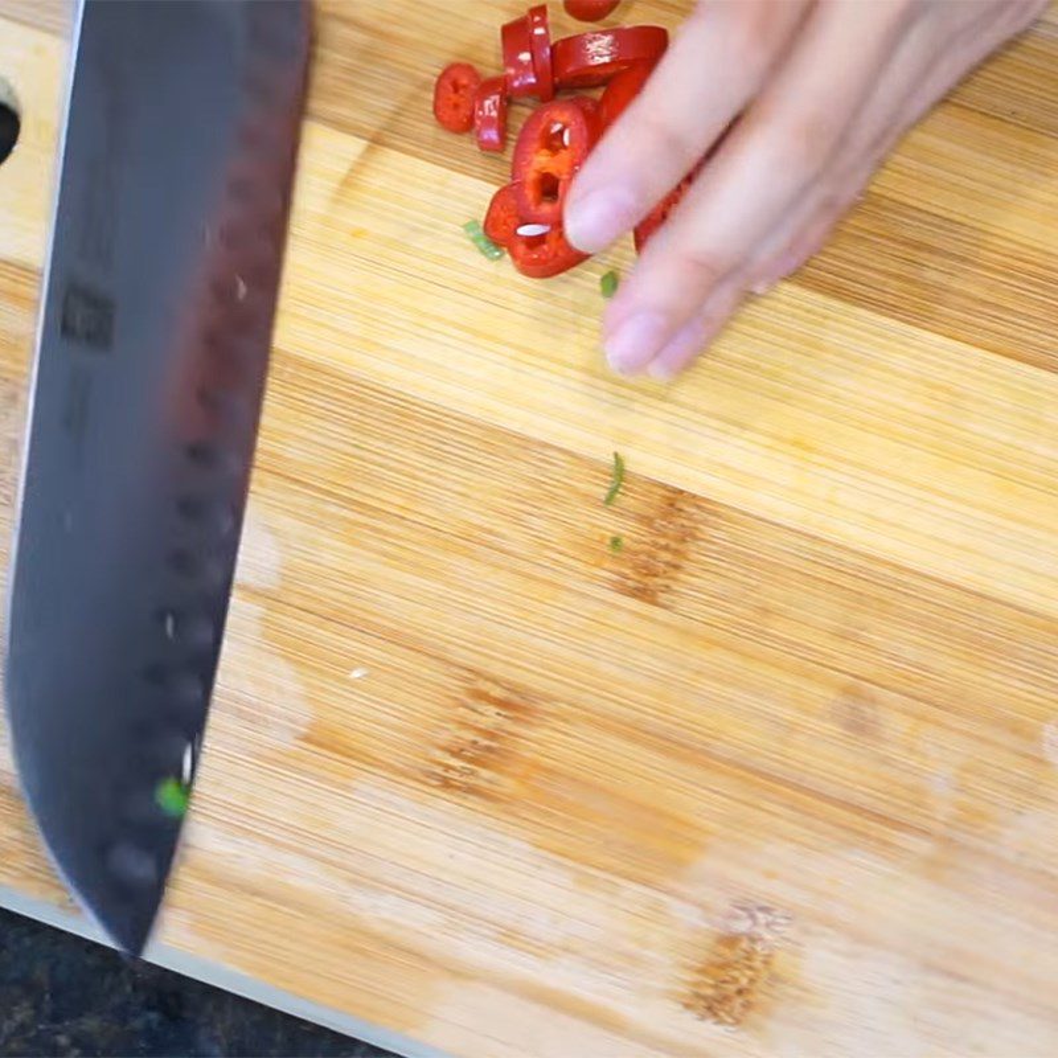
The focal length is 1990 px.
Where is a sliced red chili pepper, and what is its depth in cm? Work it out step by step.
Position in the image: (550, 158)
Endpoints: (529, 221), (570, 99)
Apparent size = sqrt((570 - 529)^2 + (221 - 99)^2) = 129 px
Actual size ≈ 2.5 cm
Distance from the camera = focal length * actual size / apparent size = 1990 * 2.5 / 129 = 38.6 cm
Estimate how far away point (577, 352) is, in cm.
39.8
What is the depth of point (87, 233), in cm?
38.2
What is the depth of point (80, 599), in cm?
38.3
